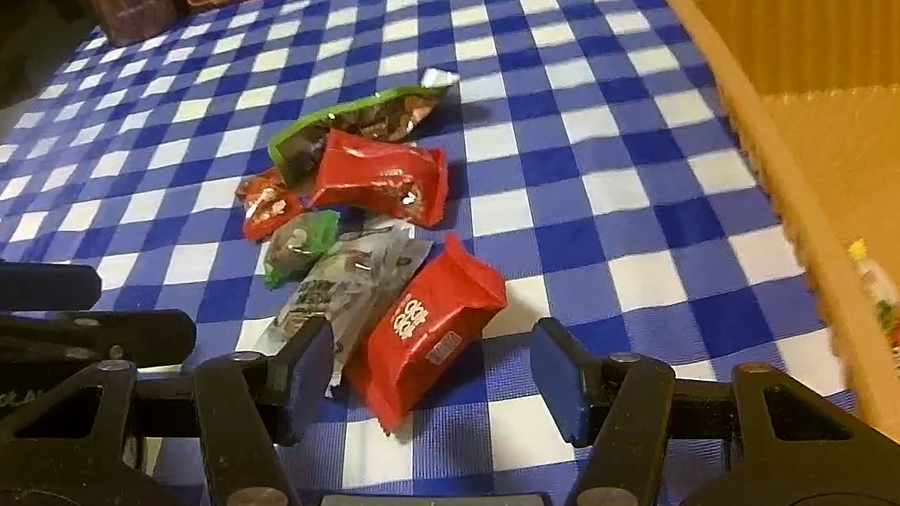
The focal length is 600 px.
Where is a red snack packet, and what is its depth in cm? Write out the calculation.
Position in the image: (453, 296)
Opposite edges: (365, 402), (483, 263)
Size in the image = √((483 - 365)² + (402 - 263)²) = 182 px
Actual size ≈ 6.7 cm
Depth = focal length · actual size / size in the image = 600 · 6.7 / 182 = 22.1 cm
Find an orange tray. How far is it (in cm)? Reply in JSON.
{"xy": [895, 113], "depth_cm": 25.7}
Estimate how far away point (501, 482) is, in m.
0.18
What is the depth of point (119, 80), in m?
0.51
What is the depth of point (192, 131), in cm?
40.4
